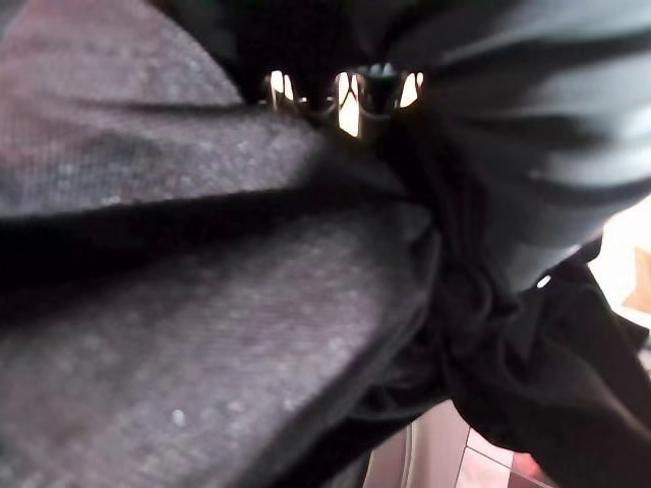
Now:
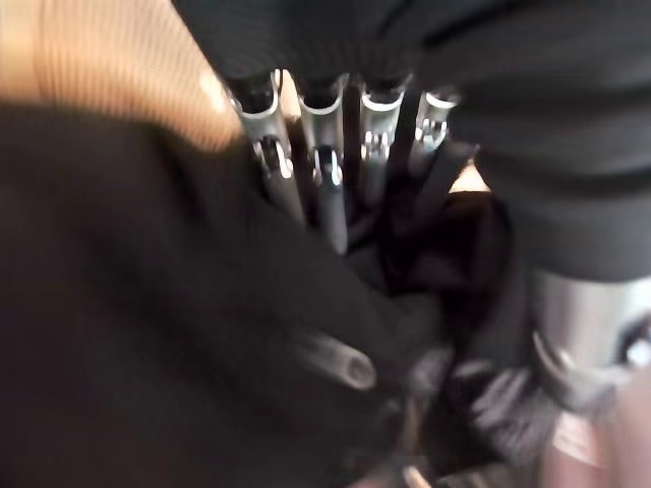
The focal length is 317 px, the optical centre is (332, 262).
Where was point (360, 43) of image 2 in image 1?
on the gripper
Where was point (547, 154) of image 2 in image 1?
on the gripper
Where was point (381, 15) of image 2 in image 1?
on the gripper
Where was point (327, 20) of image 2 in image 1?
on the gripper
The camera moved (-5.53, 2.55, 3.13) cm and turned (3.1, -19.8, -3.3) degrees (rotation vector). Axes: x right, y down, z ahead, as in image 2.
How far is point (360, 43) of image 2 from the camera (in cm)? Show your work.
Match in image 1: it moves with the camera, so can't triangulate
Estimated depth ~ 5.8 cm
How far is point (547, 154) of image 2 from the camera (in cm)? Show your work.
Match in image 1: it moves with the camera, so can't triangulate
Estimated depth ~ 6.7 cm
